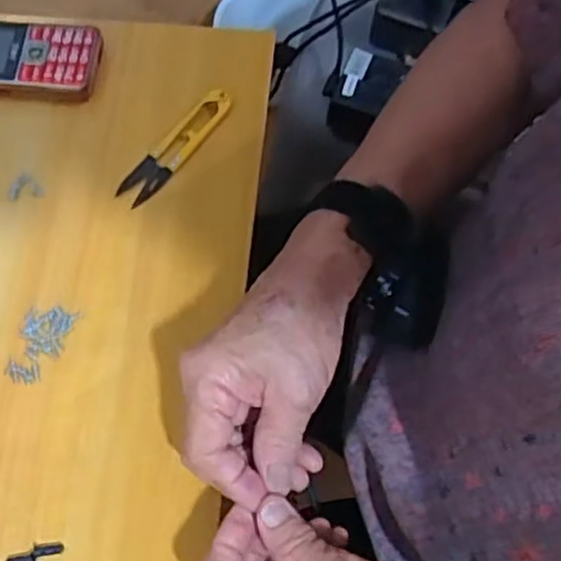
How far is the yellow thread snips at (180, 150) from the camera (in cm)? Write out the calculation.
Edges: (116, 197), (223, 91)
Real size ≈ 10.5 cm
Size in pixels = sqrt((223 - 116)^2 + (197 - 91)^2) = 151 px
Focal length ≈ 710 px
Depth = focal length * real size / size in pixels = 710 * 10.5 / 151 = 49.4 cm
